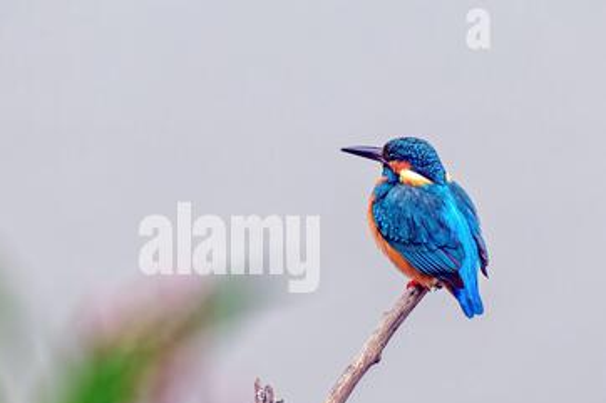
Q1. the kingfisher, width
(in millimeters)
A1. 69 mm

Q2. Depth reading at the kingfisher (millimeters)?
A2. 993 mm

